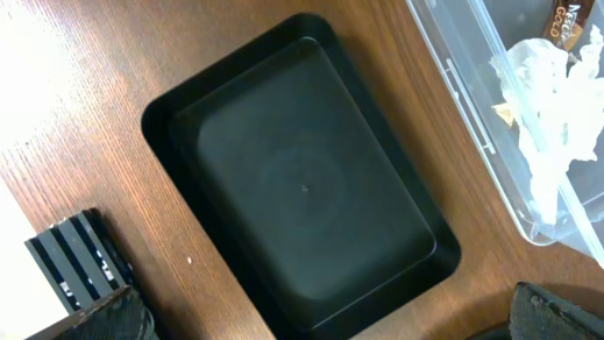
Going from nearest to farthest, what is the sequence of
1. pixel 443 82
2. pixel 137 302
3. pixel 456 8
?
pixel 137 302, pixel 456 8, pixel 443 82

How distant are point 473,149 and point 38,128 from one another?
41.9cm

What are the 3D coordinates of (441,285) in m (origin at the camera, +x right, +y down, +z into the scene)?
(0.143, 0.119, 0.375)

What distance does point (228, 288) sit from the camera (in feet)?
1.240

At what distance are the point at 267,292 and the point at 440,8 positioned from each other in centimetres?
32.5

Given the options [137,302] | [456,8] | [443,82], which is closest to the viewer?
[137,302]

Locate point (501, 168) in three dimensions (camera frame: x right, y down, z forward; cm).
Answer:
(20.0, -0.2, 36.4)

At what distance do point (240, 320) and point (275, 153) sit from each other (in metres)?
0.170

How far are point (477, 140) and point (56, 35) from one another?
41.4cm

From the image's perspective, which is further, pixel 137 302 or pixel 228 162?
pixel 228 162

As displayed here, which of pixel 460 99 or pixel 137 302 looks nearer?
pixel 137 302

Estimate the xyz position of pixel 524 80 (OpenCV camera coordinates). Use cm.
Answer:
(19.2, -7.7, 31.1)

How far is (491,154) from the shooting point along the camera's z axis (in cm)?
36.4

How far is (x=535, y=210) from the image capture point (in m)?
0.360

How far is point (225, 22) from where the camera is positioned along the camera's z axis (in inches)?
14.36

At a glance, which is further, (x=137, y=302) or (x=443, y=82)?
(x=443, y=82)

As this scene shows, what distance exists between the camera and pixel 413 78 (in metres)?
0.366

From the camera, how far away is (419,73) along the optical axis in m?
0.365

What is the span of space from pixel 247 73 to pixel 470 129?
0.226 meters

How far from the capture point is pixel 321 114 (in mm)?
366

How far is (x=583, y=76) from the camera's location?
325 millimetres

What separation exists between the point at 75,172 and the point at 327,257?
0.837 ft

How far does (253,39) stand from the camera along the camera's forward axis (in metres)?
0.365
